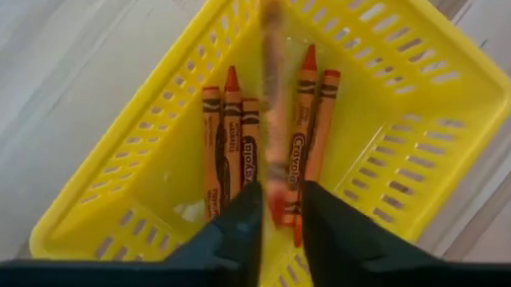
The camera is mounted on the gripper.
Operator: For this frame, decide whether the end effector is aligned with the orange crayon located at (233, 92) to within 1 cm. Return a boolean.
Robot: False
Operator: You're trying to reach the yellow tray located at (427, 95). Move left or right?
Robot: I'm going with right.
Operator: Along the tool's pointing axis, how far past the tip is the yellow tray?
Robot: Still 5.2 cm.
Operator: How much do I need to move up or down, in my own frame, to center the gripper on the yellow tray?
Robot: Approximately 2.3 cm up.
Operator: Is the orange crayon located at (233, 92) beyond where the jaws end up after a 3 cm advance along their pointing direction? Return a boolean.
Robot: True
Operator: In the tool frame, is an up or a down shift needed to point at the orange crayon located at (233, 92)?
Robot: Shift up.
